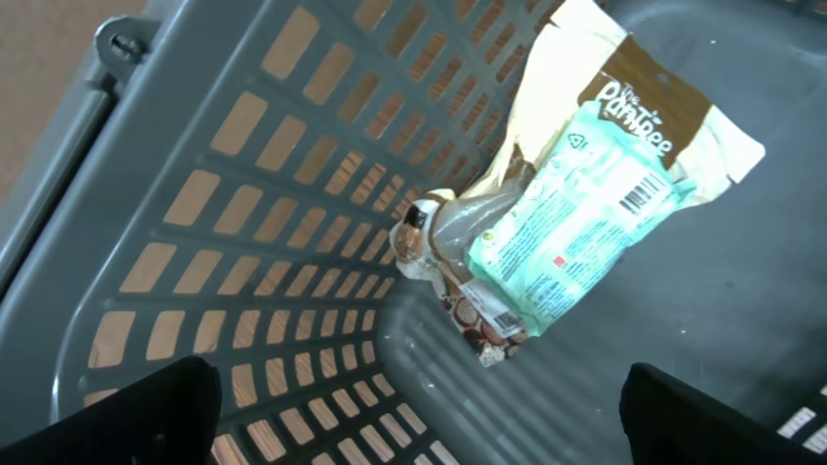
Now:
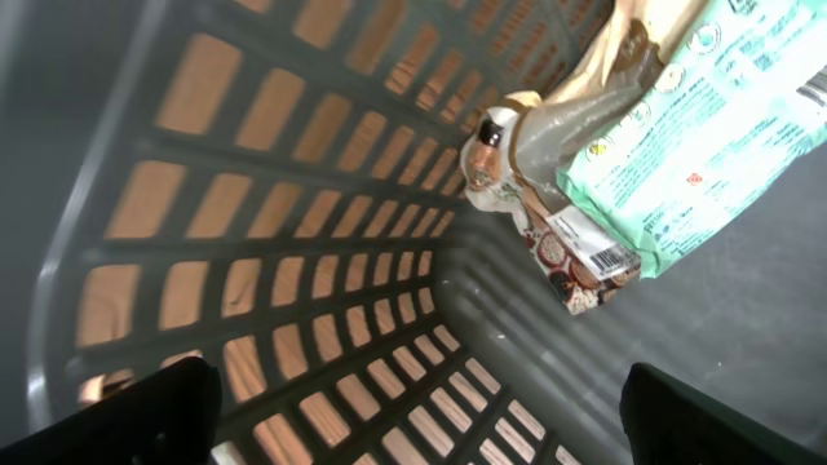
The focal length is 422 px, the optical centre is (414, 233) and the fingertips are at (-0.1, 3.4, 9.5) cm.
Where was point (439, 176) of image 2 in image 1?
[376, 250]
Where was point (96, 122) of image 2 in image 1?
[127, 221]
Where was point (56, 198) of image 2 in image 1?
[94, 265]
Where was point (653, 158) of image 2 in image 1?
[529, 244]
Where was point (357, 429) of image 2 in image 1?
[291, 451]
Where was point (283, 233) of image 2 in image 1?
[245, 291]
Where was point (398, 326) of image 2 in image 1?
[340, 371]
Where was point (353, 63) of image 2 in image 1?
[299, 178]
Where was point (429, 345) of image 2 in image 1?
[366, 389]
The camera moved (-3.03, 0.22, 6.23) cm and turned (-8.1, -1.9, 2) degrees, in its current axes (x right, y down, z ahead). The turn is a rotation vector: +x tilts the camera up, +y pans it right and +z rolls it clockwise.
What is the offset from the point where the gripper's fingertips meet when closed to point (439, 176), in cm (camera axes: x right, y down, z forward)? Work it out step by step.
In image 1: (376, 250)
Lens distortion: small
Without the rotation = (376, 250) rotated by (8.1, 1.9, -2) degrees = (390, 191)
Shift in x = 390 − 439 = -49 px
Pixels from centre = 390 − 414 = -24 px
Depth = (focal length × move right − pixels from centre × move ahead) / shift = (422 × (-3.03) − (-24) × 6.23) / (-49) = (-1278.66 − (-149.52)) / (-49) = -1129.14 / (-49) = 23.0 cm
Right of the camera = (x − centre x) × depth / focal length = (439 − 414) × 23.0 / 422 = 1.4 cm
Down from the camera = (y − centre y) × depth / focal length = (176 − 233) × 23.0 / 422 = -3.1 cm
From the fingertips = (right, down, depth) − fingertips = (1.4, -3.1, 23.0) − (-0.1, 3.4, 9.5) = (1.5, -6.5, 13.5) cm
Between the fingers? no
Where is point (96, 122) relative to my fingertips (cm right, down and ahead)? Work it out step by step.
In image 1: (127, 221)
Lens distortion: small
Without the rotation = (127, 221) rotated by (8.1, 1.9, -2) degrees = (142, 171)
Shift in y = 171 − 122 = 49 px
Pixels from centre = 171 − 233 = -62 px
Depth = (focal length × move down − pixels from centre × move ahead) / shift = (422 × 0.22 − (-62) × 6.23) / 49 = (92.84 − (-386.26)) / 49 = 479.1 / 49 = 9.8 cm
Right of the camera = (x − centre x) × depth / focal length = (96 − 414) × 9.8 / 422 = -7.4 cm
Down from the camera = (y − centre y) × depth / focal length = (122 − 233) × 9.8 / 422 = -2.6 cm
From the fingertips = (right, down, depth) − fingertips = (-7.4, -2.6, 9.8) − (-0.1, 3.4, 9.5) = (-7.3, -6.0, 0.3) cm
Between the fingers? no
